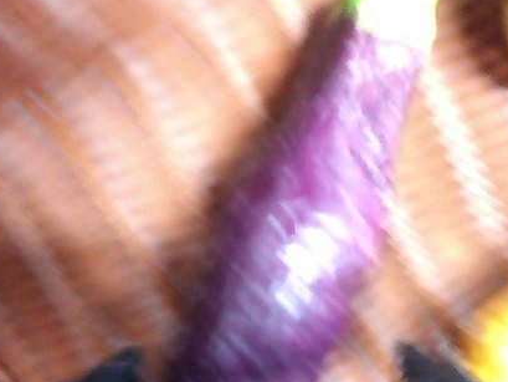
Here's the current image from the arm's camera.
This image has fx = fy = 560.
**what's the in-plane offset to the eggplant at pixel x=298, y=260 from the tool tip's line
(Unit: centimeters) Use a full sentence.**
The in-plane displacement between the gripper axis and the eggplant at pixel x=298, y=260 amounts to 0.7 cm right and 1.7 cm up.

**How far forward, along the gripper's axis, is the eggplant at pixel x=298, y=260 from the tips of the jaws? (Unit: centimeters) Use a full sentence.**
The eggplant at pixel x=298, y=260 lies ahead of the gripper tips, along the gripper axis, by 2.1 cm.

